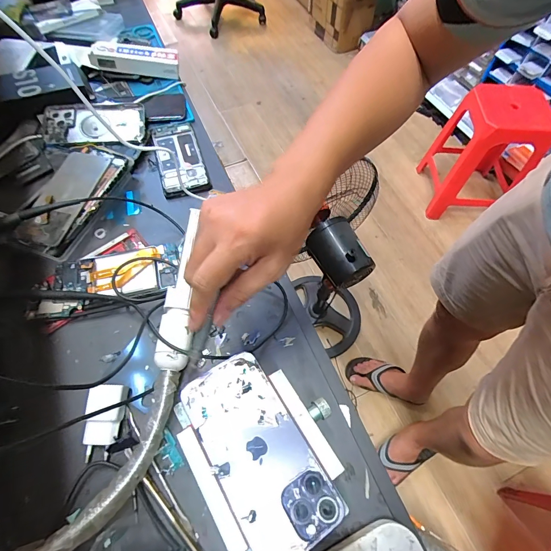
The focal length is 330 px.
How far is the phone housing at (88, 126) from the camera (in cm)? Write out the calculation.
Opposite edges: (41, 126), (145, 122)
Real size parallel to the image plane: about 17.7 cm
Apparent size = sqrt((145 - 41)^2 + (126 - 122)^2) = 104 px
Distance from the camera = focal length * real size / apparent size = 330 * 17.7 / 104 = 56.2 cm
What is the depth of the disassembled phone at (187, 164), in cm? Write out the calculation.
Opposite edges: (162, 124), (179, 196)
Real size parallel to the image plane: about 12.2 cm
Apparent size = sqrt((179 - 162)^2 + (196 - 124)^2) = 74 px
Distance from the camera = focal length * real size / apparent size = 330 * 12.2 / 74 = 54.4 cm
